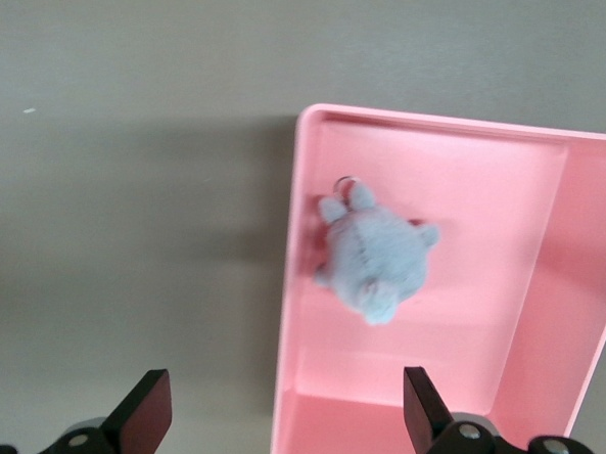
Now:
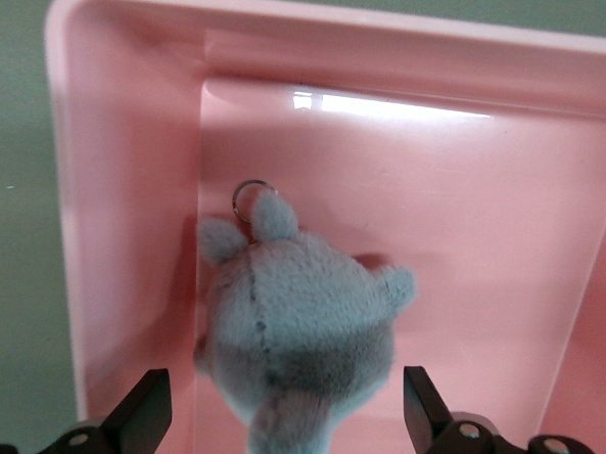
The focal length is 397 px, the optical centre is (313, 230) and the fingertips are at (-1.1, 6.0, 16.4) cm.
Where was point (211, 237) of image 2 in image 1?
[327, 208]
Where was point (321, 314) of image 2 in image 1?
[391, 244]
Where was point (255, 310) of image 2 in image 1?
[359, 242]
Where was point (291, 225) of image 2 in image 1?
[372, 201]
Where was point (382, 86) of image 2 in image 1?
[422, 126]
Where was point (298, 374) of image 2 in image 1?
[381, 273]
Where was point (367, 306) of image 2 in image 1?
[414, 242]
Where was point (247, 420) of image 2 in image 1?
[356, 293]
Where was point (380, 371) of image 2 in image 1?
[420, 278]
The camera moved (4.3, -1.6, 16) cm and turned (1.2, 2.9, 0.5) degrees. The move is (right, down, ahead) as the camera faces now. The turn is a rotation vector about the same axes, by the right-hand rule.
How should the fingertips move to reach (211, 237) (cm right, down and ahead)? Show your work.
Same point in image 1: (327, 208)
Lens distortion: small
Corrected for the turn = (327, 208) rotated by (-1.2, -2.9, -0.5) degrees = (307, 216)
Shift in x = 307 - 211 = 96 px
Pixels from centre = 307 - 313 = -6 px
Depth = (focal length × move right - pixels from centre × move ahead) / shift = (397 × 4.3 - (-6) × 16) / 96 = (1707.1 - (-96)) / 96 = 1803.1 / 96 = 18.8 cm
Right of the camera = (x - centre x) × depth / focal length = (211 - 313) × 18.8 / 397 = -4.8 cm
Down from the camera = (y - centre y) × depth / focal length = (237 - 230) × 18.8 / 397 = 0.3 cm
From the fingertips = (right, down, depth) - fingertips = (-4.8, 0.3, 18.8) - (-1.1, 6.0, 16.4) = (-3.7, -5.7, 2.4) cm
Between the fingers? no
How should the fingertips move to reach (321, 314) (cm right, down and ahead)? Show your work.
Same point in image 1: (391, 244)
Lens distortion: small
Corrected for the turn = (391, 244) rotated by (-1.2, -2.9, -0.5) degrees = (371, 252)
Shift in y = 252 - 314 = -62 px
Pixels from centre = 252 - 230 = 22 px
Depth = (focal length × move down - pixels from centre × move ahead) / shift = (397 × (-1.6) - 22 × 16) / (-62) = (-635.2 - 352) / (-62) = -987.2 / (-62) = 15.9 cm
Right of the camera = (x - centre x) × depth / focal length = (321 - 313) × 15.9 / 397 = 0.3 cm
Down from the camera = (y - centre y) × depth / focal length = (314 - 230) × 15.9 / 397 = 3.4 cm
From the fingertips = (right, down, depth) - fingertips = (0.3, 3.4, 15.9) - (-1.1, 6.0, 16.4) = (1.4, -2.6, -0.5) cm
Between the fingers? no
